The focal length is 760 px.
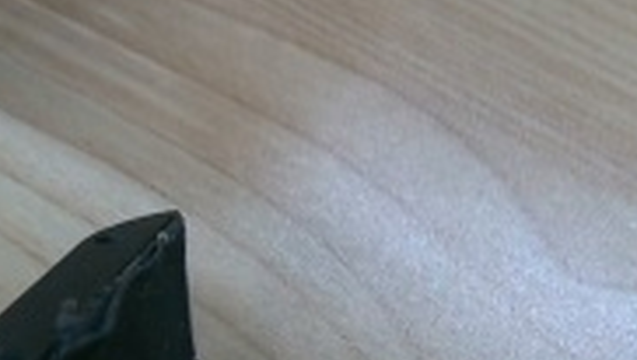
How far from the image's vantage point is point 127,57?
129 mm

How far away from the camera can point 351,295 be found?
11.1 cm

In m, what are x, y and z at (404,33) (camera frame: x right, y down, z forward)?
(0.014, -0.024, 0.124)

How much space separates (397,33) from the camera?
0.408ft

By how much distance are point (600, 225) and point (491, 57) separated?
0.032 m

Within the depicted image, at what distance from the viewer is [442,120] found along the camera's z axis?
0.118 metres

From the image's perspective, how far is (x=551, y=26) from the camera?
0.121m

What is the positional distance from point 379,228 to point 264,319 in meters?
0.021

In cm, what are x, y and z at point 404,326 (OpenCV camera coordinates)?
(1.3, 2.1, 10.8)

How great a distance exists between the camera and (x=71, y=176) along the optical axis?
12.4cm

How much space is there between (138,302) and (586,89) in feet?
0.248

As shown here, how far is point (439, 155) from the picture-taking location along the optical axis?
0.116 meters

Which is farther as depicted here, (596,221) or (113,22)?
(113,22)

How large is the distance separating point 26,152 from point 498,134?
0.243 ft

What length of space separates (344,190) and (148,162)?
0.031m

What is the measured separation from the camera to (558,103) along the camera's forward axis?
0.116 metres

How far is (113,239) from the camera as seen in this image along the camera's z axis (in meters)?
0.086

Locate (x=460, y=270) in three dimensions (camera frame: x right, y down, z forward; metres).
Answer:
(0.021, 0.013, 0.110)

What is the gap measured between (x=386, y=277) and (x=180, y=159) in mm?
37
